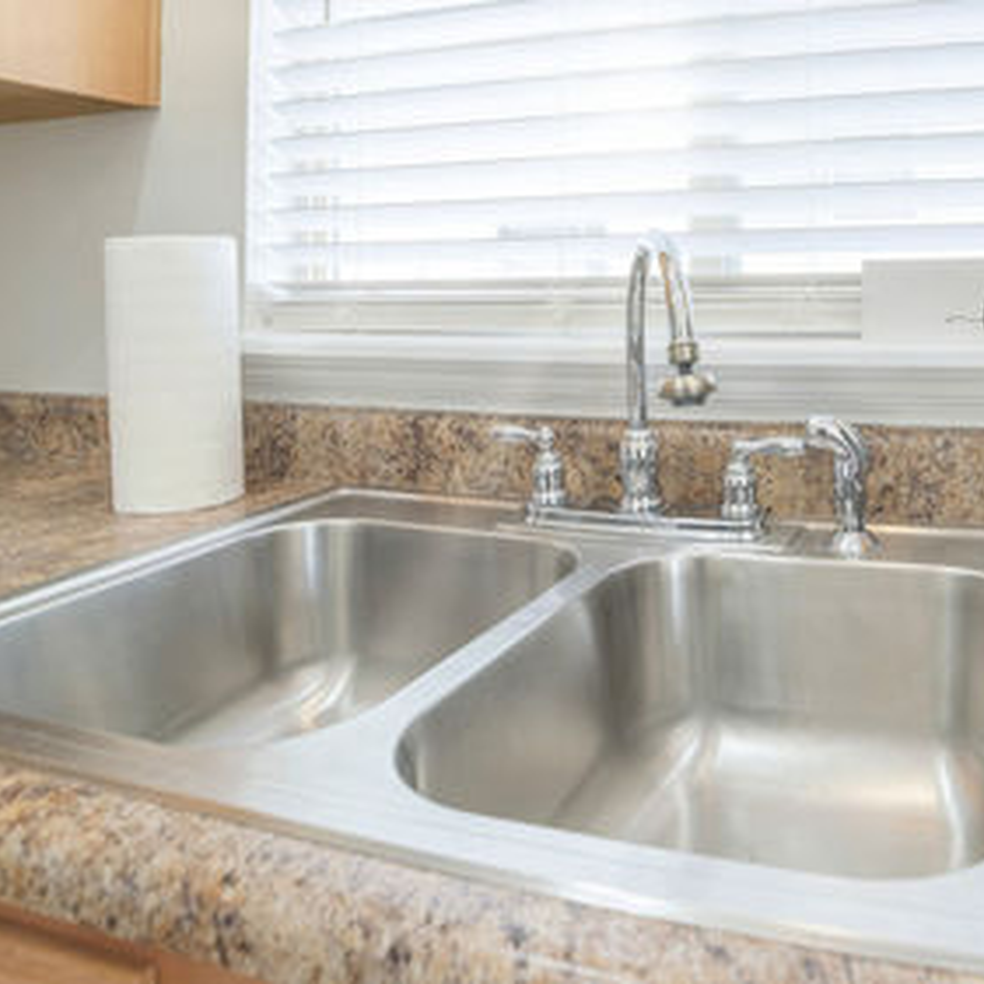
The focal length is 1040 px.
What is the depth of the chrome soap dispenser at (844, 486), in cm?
100.6
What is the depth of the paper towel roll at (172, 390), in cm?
117.3
